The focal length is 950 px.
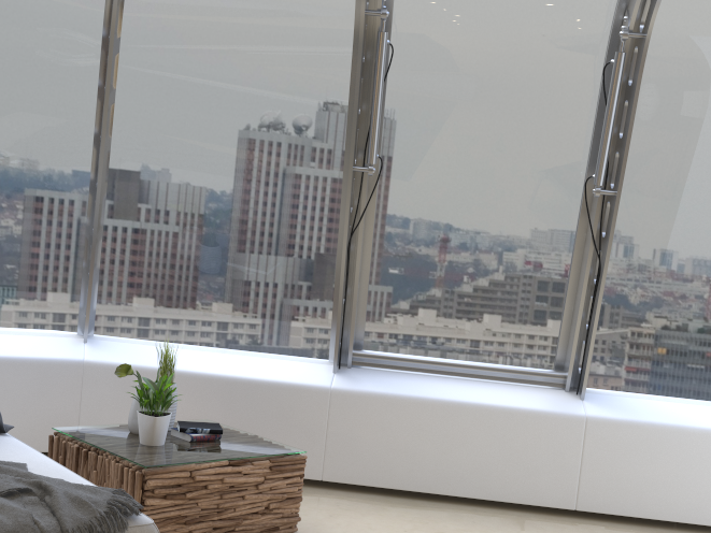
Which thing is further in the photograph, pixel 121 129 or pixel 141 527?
pixel 121 129

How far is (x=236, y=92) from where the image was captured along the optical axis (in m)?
5.84

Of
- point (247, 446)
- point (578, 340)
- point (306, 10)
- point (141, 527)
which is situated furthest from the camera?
point (578, 340)

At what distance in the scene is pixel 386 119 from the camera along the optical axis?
5.81 metres

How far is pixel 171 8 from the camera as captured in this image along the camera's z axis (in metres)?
5.72

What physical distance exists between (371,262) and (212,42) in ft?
5.42

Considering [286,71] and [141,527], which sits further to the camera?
[286,71]

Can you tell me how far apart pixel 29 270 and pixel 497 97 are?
311 centimetres

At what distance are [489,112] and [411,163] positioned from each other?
557 millimetres

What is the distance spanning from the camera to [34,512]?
3.17 metres

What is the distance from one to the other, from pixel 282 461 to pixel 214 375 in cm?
126

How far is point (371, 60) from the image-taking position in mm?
5682

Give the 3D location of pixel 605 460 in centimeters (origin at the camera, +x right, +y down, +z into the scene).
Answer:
(149, 116, 566)

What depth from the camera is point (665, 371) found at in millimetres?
6103

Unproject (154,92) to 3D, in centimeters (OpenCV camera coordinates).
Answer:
(-123, -106, 589)

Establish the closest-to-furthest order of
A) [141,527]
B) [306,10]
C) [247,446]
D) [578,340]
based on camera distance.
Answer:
[141,527], [247,446], [306,10], [578,340]

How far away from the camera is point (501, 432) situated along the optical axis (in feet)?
18.7

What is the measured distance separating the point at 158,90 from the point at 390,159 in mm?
1479

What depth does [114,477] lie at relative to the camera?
14.1 feet

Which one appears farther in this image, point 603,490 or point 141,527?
point 603,490

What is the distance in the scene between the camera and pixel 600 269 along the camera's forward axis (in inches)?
223

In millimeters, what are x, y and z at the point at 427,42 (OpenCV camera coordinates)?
(420, -1306, 5660)

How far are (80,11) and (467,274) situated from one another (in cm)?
282
